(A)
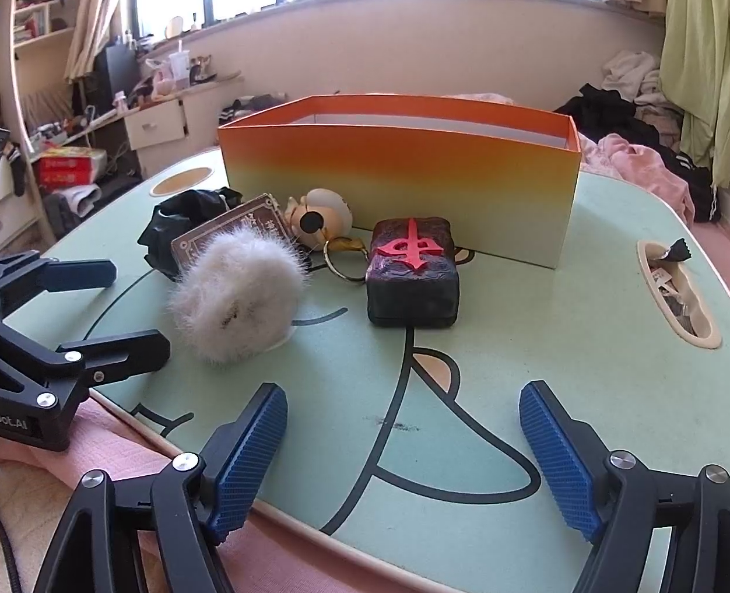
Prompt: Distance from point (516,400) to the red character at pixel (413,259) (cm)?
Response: Approximately 6.9 centimetres.

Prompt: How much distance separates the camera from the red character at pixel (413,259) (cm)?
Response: Approximately 14.6 centimetres.

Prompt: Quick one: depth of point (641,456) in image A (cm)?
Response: Approximately 9.0 centimetres.

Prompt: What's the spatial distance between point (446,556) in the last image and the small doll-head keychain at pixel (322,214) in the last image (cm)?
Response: Approximately 16.5 centimetres.

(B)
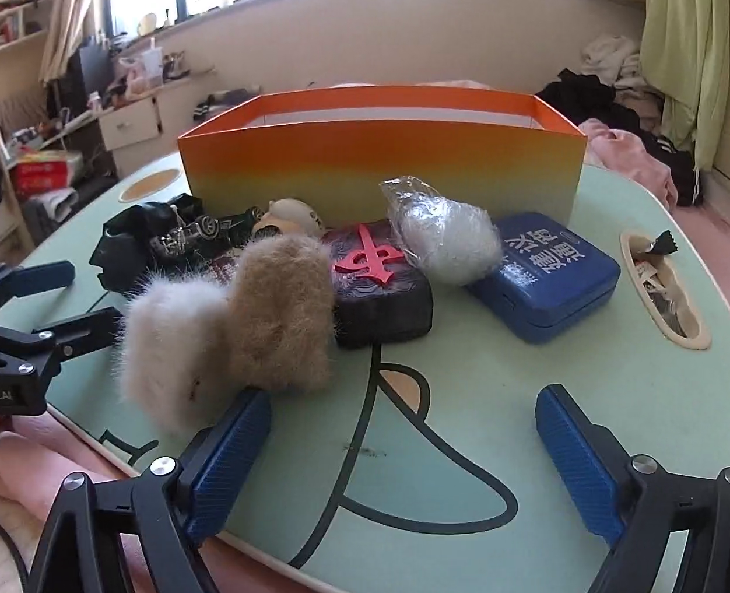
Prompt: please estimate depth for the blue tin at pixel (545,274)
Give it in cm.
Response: Approximately 13.7 centimetres.

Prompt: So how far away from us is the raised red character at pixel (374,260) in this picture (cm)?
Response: Approximately 14.0 centimetres.

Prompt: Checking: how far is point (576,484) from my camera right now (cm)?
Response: Approximately 7.1 centimetres.

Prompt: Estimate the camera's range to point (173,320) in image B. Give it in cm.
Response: Approximately 10.0 centimetres.

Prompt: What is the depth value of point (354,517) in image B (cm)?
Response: Approximately 9.3 centimetres.

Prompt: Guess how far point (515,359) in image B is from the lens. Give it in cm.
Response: Approximately 13.3 centimetres.

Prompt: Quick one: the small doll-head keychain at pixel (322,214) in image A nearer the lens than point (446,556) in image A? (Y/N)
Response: N.

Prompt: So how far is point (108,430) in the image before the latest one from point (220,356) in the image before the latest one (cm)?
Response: Approximately 6.3 centimetres.

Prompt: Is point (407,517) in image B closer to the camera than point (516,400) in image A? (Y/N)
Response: Y.

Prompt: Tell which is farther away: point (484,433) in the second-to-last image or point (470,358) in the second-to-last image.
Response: Point (470,358) in the second-to-last image.

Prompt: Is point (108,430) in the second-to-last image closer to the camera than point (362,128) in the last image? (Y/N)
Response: Y.

